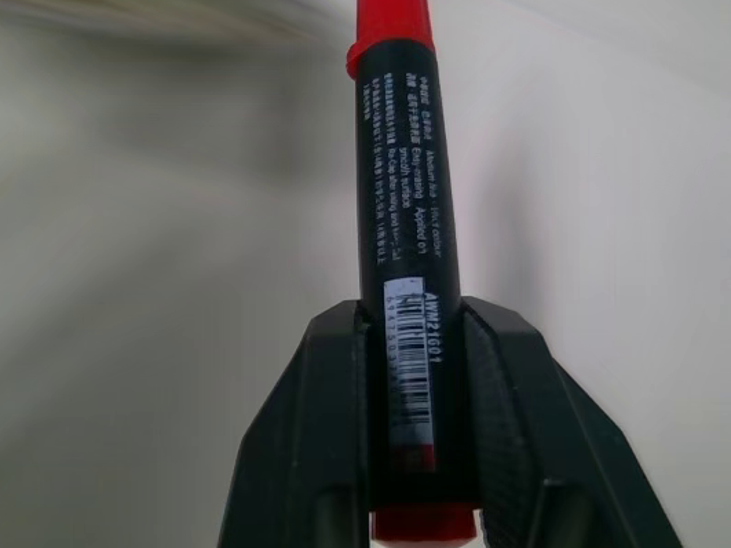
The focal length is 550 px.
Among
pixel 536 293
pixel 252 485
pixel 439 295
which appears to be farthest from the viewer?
pixel 536 293

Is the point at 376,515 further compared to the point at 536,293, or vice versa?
the point at 536,293

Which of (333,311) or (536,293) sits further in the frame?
(536,293)

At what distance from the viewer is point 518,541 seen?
62mm

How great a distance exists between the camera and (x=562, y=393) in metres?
0.065

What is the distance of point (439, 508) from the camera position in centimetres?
7.3

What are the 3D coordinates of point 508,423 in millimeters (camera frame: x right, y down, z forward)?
(17, 18, 64)

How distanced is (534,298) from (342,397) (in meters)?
0.132

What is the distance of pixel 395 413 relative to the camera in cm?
7.8

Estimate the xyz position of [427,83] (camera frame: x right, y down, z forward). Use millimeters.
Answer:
(12, -36, 102)

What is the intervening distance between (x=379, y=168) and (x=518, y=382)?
0.046 m

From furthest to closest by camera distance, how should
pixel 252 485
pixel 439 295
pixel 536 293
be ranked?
pixel 536 293 > pixel 439 295 > pixel 252 485

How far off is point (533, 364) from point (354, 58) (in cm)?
7.1

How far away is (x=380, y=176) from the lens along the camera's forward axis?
94 mm

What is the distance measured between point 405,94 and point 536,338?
0.051 m

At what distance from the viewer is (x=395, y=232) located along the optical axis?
0.090m

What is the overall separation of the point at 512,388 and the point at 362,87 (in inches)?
2.54

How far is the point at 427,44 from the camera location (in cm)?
10.7

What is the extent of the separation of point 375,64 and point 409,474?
73mm

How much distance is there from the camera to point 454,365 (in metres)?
0.080

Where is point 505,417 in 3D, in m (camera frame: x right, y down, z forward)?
(0.017, 0.017, 0.065)

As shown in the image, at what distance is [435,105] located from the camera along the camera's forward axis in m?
0.101

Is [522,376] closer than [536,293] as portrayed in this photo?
Yes
